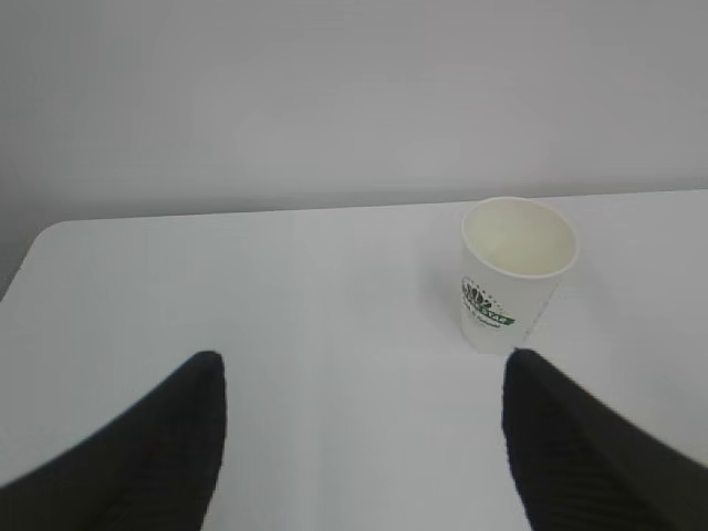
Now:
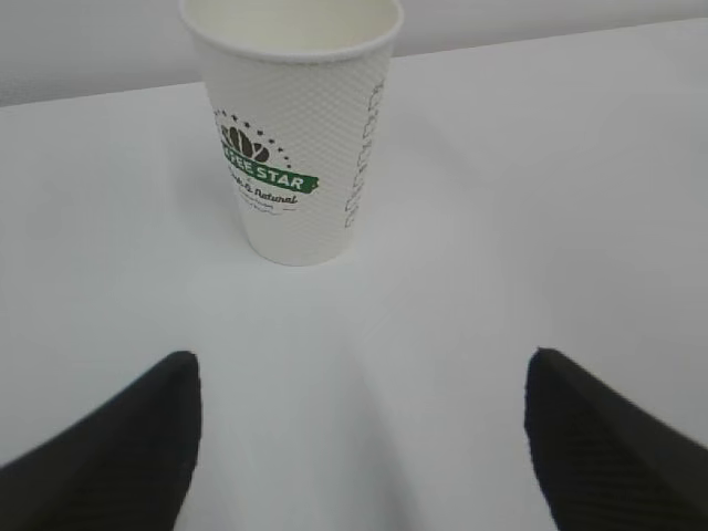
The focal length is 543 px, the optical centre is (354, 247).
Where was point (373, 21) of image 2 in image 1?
[562, 240]
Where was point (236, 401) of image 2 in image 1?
[451, 428]
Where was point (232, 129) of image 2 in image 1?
[474, 289]
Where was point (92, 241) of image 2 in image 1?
[376, 314]
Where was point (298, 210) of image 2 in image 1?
[499, 331]
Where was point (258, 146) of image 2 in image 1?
[486, 301]
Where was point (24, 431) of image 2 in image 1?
[352, 417]
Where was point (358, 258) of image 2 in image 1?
hidden
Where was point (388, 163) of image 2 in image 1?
[556, 290]
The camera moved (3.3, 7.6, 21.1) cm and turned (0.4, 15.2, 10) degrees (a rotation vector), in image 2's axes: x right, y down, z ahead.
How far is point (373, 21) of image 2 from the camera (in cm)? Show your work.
In image 1: (562, 240)
Lens distortion: small
With the camera's turn undone = (562, 240) rotated by (-0.4, -15.2, -10) degrees = (406, 222)
Disparity in y = 222 − 21 = 201 px
Pixels from centre = 222 − 247 = -25 px
Depth = (focal length × move down − pixels from centre × move ahead) / disparity = (543 × 7.6 − (-25) × 21.1) / 201 = (4126.8 − (-527.5)) / 201 = 4654.3 / 201 = 23.2 cm
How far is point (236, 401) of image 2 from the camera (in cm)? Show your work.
In image 1: (451, 428)
Lens distortion: small
With the camera's turn undone = (451, 428) rotated by (-0.4, -15.2, -10) degrees = (336, 422)
Disparity in x = 336 − 236 = 100 px
Pixels from centre = 336 − 354 = -18 px
Depth = (focal length × move right − pixels from centre × move ahead) / disparity = (543 × 3.3 − (-18) × 21.1) / 100 = (1791.9 − (-379.8)) / 100 = 2171.7 / 100 = 21.7 cm
